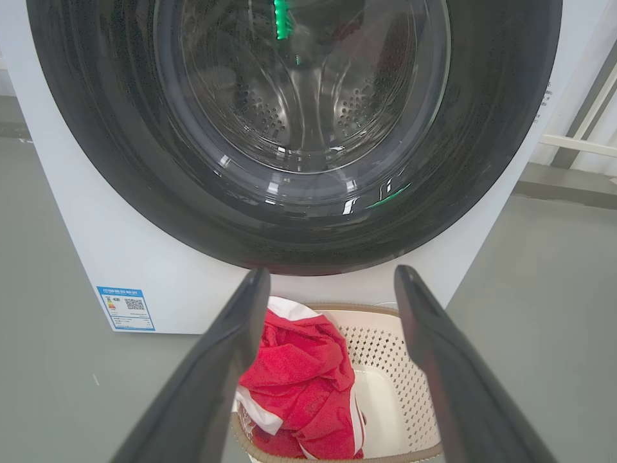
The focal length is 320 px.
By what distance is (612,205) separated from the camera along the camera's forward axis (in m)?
1.269

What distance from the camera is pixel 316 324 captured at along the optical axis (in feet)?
1.578

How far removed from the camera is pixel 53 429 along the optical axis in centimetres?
45.6

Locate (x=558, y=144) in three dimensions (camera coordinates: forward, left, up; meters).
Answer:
(1.350, -1.159, 0.403)

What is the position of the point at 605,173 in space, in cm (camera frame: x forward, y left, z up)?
(140.4, -145.5, 28.5)

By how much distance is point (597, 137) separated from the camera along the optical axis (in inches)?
52.73

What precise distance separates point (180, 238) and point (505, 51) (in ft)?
1.341

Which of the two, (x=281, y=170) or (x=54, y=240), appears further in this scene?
(x=54, y=240)

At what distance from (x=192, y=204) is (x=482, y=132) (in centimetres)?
33.6

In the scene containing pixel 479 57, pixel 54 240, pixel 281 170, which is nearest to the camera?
pixel 479 57

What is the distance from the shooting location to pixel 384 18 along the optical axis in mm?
310

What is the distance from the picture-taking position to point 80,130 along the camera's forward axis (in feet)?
1.039

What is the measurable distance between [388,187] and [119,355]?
52.3 centimetres

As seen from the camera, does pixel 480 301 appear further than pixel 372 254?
Yes

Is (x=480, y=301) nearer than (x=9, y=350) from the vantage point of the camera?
No

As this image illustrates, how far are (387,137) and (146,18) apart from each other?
28.2 cm

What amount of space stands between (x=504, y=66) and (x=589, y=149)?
1.563 m

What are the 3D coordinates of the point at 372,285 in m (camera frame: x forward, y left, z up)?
(0.514, -0.106, -0.090)

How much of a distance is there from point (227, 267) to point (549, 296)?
817 mm

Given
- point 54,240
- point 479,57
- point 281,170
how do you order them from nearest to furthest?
point 479,57, point 281,170, point 54,240

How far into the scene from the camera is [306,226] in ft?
1.333

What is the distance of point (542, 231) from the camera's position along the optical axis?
104.6 cm

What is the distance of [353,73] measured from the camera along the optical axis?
35.4cm
